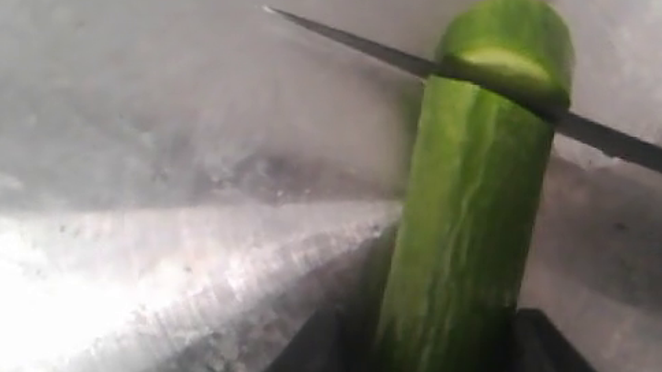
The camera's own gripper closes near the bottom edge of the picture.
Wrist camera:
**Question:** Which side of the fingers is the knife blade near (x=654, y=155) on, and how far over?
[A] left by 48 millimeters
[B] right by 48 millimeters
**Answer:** B

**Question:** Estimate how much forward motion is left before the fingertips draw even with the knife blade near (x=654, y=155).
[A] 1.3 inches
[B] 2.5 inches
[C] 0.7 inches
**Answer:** A

